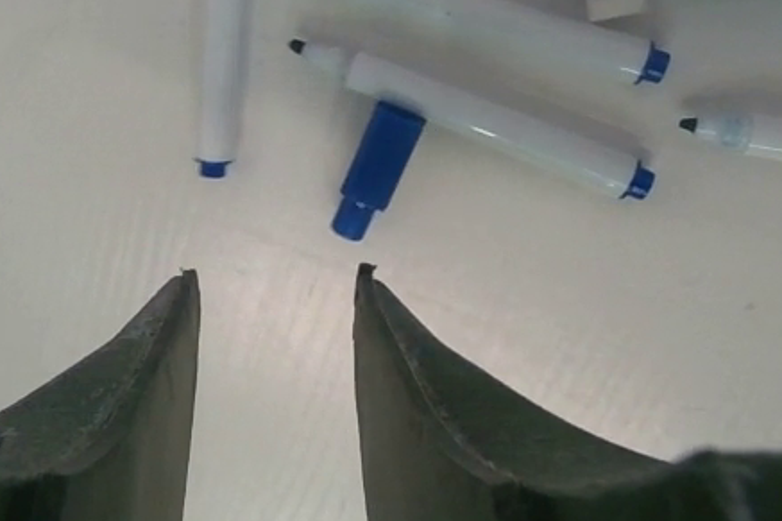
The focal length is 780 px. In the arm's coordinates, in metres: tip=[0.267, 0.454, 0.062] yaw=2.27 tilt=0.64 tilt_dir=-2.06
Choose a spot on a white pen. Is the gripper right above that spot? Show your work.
White pen: at (553, 38)
Spot straight below the gripper: (330, 209)
Error right in the picture ≈ 0.049 m
Error up in the picture ≈ 0.045 m
Picture right, in the arm's axes = (cos(yaw), sin(yaw)) = (cos(2.27), sin(2.27)) = (-0.644, 0.765)
Picture up, in the arm's axes = (-sin(yaw), cos(yaw)) = (-0.765, -0.644)
Move = error right * picture right + error up * picture up = 0.049 * (-0.644, 0.765) + 0.045 * (-0.765, -0.644) = (-0.066, 0.009) m
Target = tip + move = (0.267, 0.454) + (-0.066, 0.009) = (0.201, 0.463) m
Length of the move = sqrt((-0.066)^2 + 0.009^2) = 0.067 m
Lined up (within 0.02 m)? 0.067 >= 0.02, so no
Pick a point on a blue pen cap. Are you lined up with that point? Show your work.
Blue pen cap: at (396, 128)
Spot straight below the gripper: (330, 209)
Error right in the picture ≈ 0.016 m
Error up in the picture ≈ 0.024 m
Picture right, in the arm's axes = (cos(yaw), sin(yaw)) = (cos(2.27), sin(2.27)) = (-0.644, 0.765)
Picture up, in the arm's axes = (-sin(yaw), cos(yaw)) = (-0.765, -0.644)
Move = error right * picture right + error up * picture up = 0.016 * (-0.644, 0.765) + 0.024 * (-0.765, -0.644) = (-0.029, -0.003) m
Target = tip + move = (0.267, 0.454) + (-0.029, -0.003) = (0.238, 0.451) m
Length of the move = sqrt((-0.029)^2 + (-0.003)^2) = 0.029 m
Lined up (within 0.02 m)? 0.029 >= 0.02, so no
